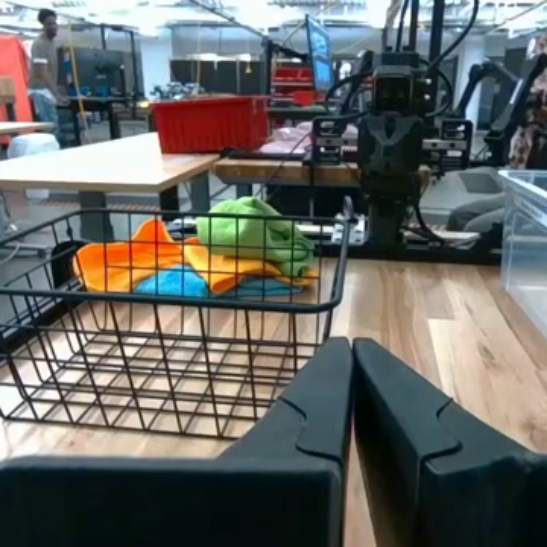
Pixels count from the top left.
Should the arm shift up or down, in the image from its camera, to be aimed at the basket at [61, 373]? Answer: down
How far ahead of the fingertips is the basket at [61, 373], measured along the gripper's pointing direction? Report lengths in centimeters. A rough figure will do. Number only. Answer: 29
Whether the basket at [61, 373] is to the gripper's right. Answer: No
